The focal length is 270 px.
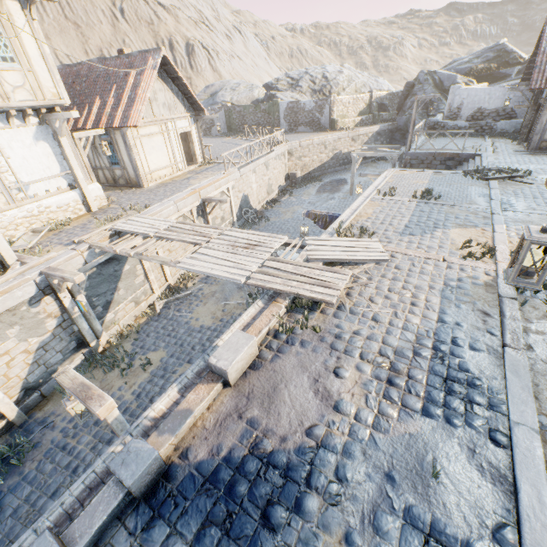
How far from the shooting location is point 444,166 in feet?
55.3

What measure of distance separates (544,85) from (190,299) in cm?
1987

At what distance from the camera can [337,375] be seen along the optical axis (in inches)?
166

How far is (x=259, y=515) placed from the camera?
9.48 feet

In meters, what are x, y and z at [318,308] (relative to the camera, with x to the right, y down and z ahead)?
(0.88, 0.70, 5.39)

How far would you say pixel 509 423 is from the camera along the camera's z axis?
3.42 m

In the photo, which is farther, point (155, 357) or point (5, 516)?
point (155, 357)

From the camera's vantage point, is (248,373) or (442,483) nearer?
(442,483)

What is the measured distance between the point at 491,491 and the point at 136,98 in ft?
56.9

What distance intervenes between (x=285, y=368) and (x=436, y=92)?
34.6 metres

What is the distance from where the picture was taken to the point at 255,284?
19.6 ft

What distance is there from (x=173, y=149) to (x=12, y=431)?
14744 millimetres

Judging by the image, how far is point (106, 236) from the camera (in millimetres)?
9281

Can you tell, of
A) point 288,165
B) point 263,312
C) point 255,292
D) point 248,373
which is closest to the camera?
point 248,373

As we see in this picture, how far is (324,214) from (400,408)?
7.81 metres

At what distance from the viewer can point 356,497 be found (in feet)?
9.69

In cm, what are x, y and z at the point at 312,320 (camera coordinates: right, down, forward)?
(75, 92, 528)

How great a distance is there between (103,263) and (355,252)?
8235 mm

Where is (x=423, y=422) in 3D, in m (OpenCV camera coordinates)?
(1.95, 1.94, 3.55)

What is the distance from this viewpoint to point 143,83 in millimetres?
13352

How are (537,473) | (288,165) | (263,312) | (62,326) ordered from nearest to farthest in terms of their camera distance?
(537,473), (263,312), (62,326), (288,165)

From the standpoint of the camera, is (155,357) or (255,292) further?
(255,292)

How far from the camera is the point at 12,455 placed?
6766 mm
